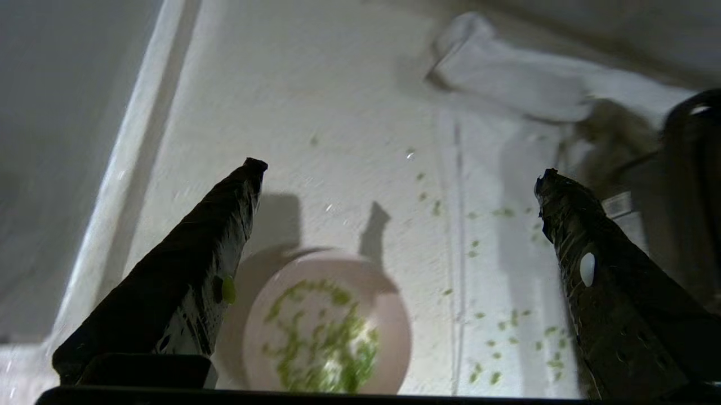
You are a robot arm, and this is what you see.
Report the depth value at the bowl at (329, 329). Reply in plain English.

From where the picture was taken, the bowl at (329, 329) is about 30.4 cm away.

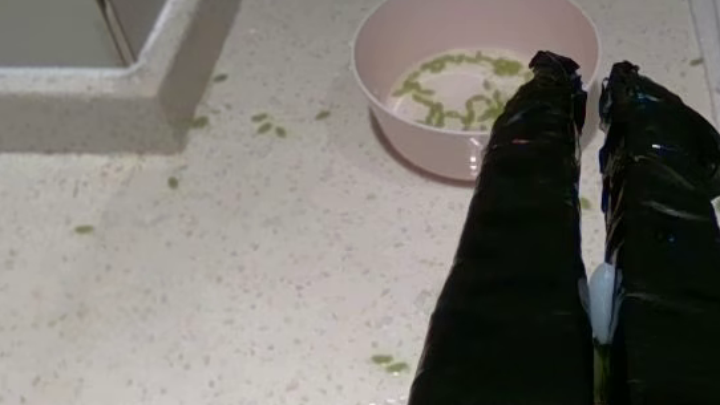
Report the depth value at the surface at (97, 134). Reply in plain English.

From where the picture was taken, the surface at (97, 134) is about 43.8 cm away.

